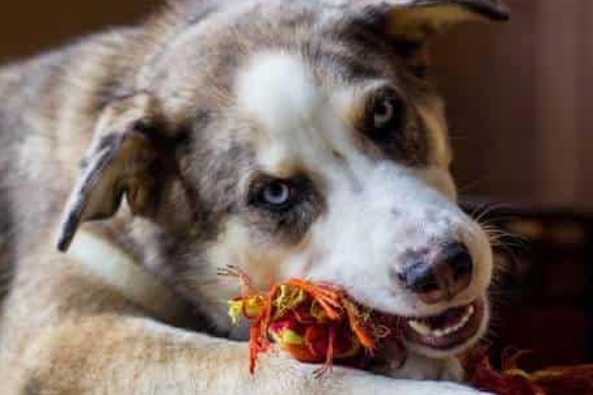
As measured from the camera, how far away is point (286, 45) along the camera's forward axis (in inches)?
92.4

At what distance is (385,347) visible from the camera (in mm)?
2165

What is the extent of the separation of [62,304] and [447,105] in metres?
1.89

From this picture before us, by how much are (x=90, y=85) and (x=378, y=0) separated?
544 mm

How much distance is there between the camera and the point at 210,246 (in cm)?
235

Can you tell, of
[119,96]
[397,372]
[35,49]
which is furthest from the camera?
[35,49]

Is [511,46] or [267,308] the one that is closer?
[267,308]

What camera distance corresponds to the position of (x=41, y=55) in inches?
116

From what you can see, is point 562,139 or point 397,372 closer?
point 397,372

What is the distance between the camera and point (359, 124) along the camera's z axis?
224 centimetres

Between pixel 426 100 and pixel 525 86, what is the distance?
5.35 ft

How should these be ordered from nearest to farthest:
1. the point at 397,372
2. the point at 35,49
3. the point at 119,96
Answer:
the point at 397,372, the point at 119,96, the point at 35,49

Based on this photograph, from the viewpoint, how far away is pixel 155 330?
2.34 m

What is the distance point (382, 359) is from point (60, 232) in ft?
1.64

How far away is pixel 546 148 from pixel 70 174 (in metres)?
1.69

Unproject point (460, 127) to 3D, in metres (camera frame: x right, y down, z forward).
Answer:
(0.44, -0.19, 4.09)

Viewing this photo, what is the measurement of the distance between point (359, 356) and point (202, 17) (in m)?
0.74

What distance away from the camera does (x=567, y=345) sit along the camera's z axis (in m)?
4.01

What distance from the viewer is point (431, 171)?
7.50ft

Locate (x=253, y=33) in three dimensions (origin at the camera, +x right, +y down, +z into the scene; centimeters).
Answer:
(-7, -26, 241)

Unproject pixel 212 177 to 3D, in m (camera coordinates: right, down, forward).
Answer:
(-0.13, -0.03, 2.32)

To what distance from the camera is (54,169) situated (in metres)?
2.62

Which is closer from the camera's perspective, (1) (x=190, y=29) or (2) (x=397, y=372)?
(2) (x=397, y=372)
